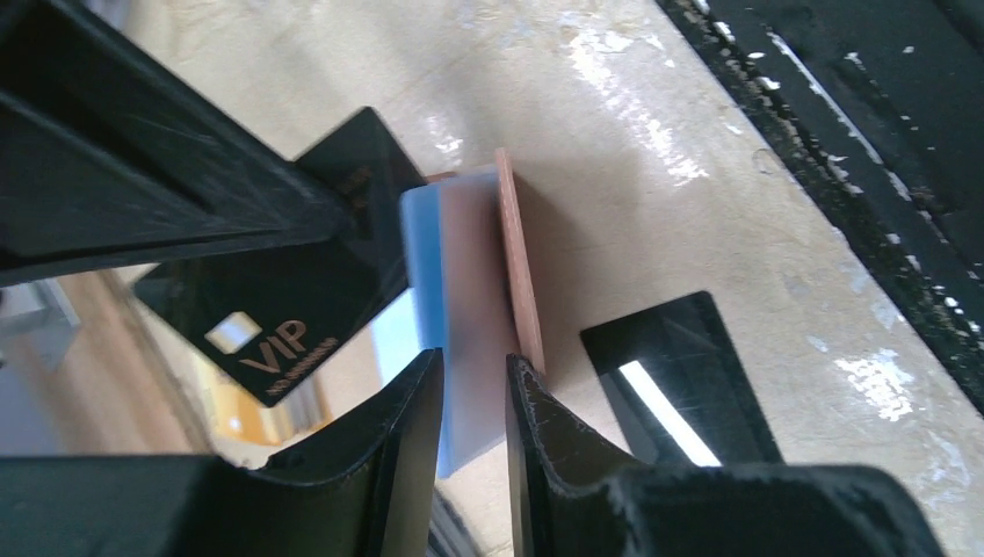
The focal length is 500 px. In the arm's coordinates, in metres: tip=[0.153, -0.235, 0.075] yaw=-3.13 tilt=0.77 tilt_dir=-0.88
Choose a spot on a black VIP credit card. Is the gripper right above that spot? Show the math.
Black VIP credit card: pixel (268, 308)
Spot straight below the gripper: (482, 358)
Offset right in the image ≈ -0.054 m
Offset up in the image ≈ 0.016 m
Image right, in the arm's axes = (cos(yaw), sin(yaw)) = (cos(-3.13), sin(-3.13)) = (-1.000, -0.012)
Image up, in the arm's axes = (-sin(yaw), cos(yaw)) = (0.012, -1.000)
Move = offset right * image right + offset up * image up = -0.054 * (-1.000, -0.012) + 0.016 * (0.012, -1.000) = (0.054, -0.015) m
Goal = tip + move = (0.153, -0.235) + (0.054, -0.015) = (0.207, -0.250) m
Length of the move = sqrt(0.054^2 + (-0.015)^2) = 0.056 m
Lined up (within 0.02 m)? 0.056 >= 0.02, so no
